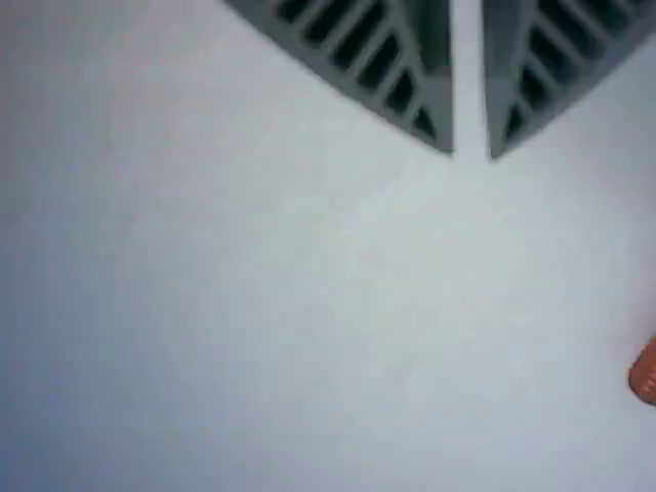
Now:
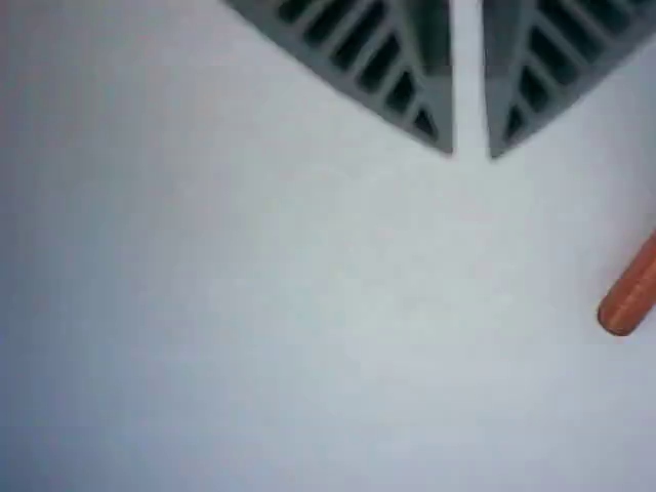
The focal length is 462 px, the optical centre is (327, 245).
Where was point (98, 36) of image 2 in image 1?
[55, 31]
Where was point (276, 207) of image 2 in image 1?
[263, 232]
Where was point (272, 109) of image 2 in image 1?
[257, 117]
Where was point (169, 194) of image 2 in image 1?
[139, 216]
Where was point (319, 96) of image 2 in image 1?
[313, 102]
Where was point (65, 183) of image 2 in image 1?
[20, 203]
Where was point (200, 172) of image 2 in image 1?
[174, 191]
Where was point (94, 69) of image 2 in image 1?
[51, 70]
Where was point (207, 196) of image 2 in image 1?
[183, 219]
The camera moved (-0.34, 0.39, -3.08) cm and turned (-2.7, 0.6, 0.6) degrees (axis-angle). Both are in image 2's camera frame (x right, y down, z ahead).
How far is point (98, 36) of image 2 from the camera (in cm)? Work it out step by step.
In image 1: (55, 31)
Lens distortion: small
Corrected for the turn = (55, 31) rotated by (2.7, -0.6, -0.6) degrees = (40, 5)
Disparity in x = 40 - 98 = -58 px
Pixels from centre = 40 - 327 = -287 px
Depth = (focal length * move right - pixels from centre * move ahead) / disparity = (462 * (-0.34) - (-287) * (-3.08)) / (-58) = (-157.08 - 883.96) / (-58) = -1041.04 / (-58) = 17.9 cm
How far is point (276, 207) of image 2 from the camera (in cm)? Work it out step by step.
In image 1: (263, 232)
Lens distortion: small
Corrected for the turn = (263, 232) rotated by (2.7, -0.6, -0.6) degrees = (258, 211)
Disparity in x = 258 - 276 = -18 px
Pixels from centre = 258 - 327 = -69 px
Depth = (focal length * move right - pixels from centre * move ahead) / disparity = (462 * (-0.34) - (-69) * (-3.08)) / (-18) = (-157.08 - 212.52) / (-18) = -369.6 / (-18) = 20.5 cm
